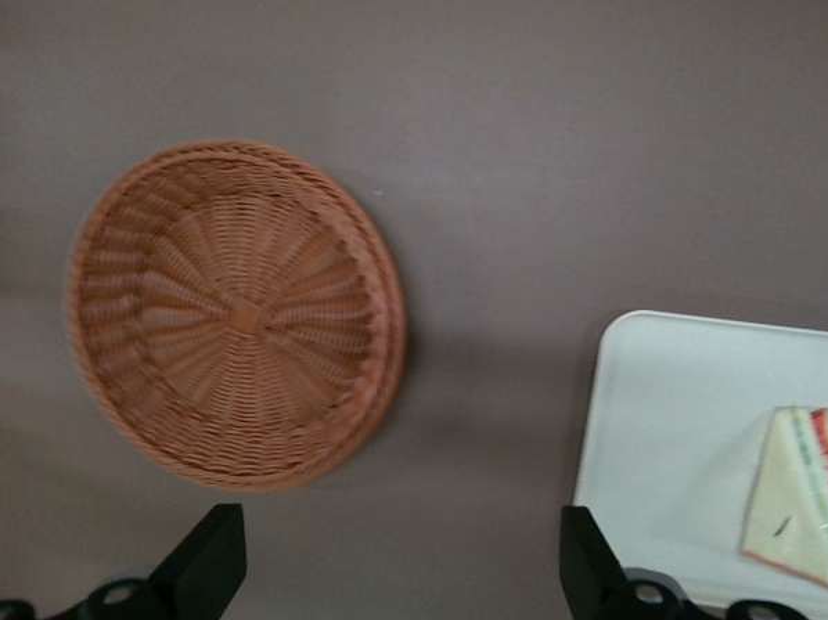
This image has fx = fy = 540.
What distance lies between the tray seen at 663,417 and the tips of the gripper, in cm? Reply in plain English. The tray seen at 663,417 sits 37.7 cm from the gripper's fingertips.
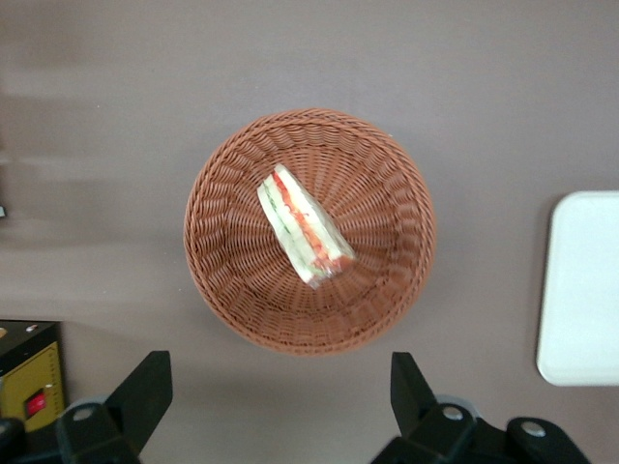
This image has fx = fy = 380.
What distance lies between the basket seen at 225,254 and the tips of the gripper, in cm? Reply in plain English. The basket seen at 225,254 sits 33.7 cm from the gripper's fingertips.
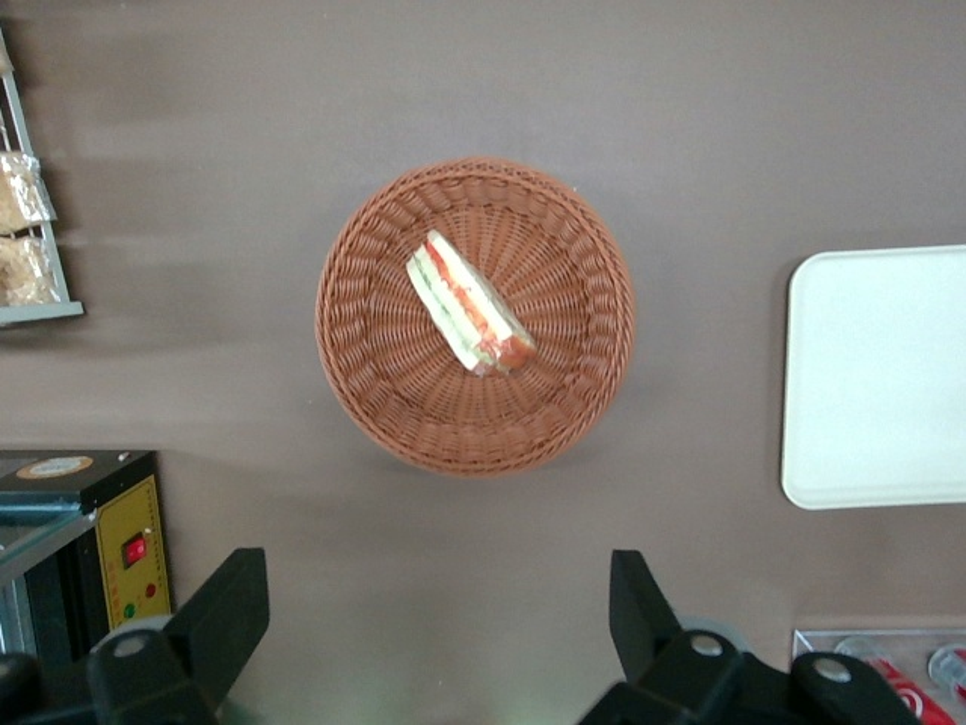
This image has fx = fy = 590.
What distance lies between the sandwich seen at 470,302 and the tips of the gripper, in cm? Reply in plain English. The sandwich seen at 470,302 sits 34.1 cm from the gripper's fingertips.
